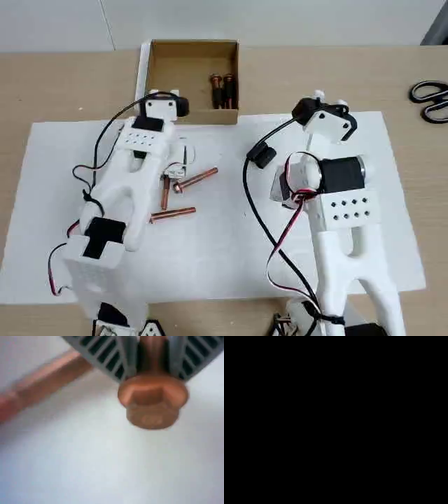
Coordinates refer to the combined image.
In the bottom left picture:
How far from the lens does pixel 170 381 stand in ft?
0.224

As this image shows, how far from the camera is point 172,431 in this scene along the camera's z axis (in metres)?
0.133
